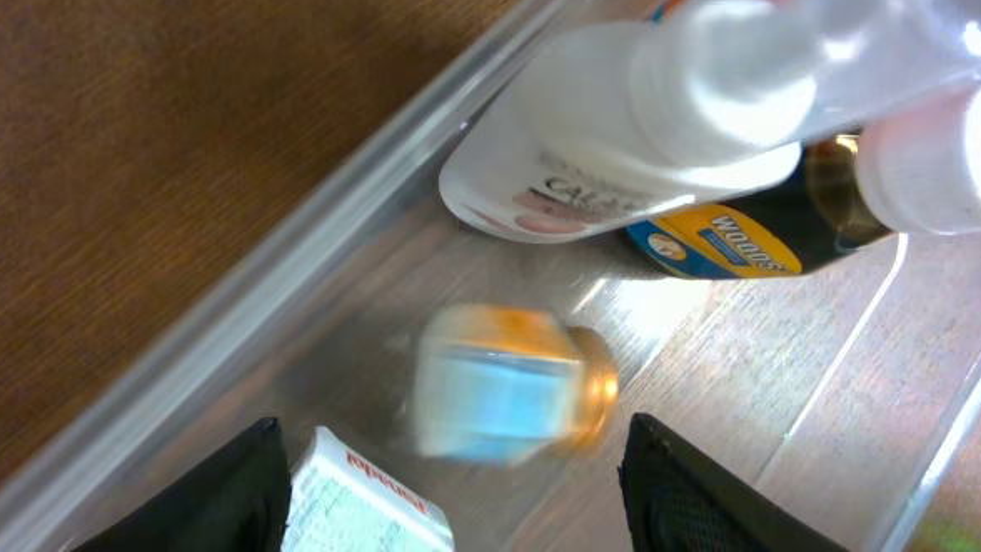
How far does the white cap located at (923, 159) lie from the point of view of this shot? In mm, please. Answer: 107 mm
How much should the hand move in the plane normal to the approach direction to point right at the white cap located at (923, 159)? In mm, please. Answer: 93 mm right and 42 mm up
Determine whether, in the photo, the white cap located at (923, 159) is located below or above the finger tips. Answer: above
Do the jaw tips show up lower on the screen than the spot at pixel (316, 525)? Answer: no
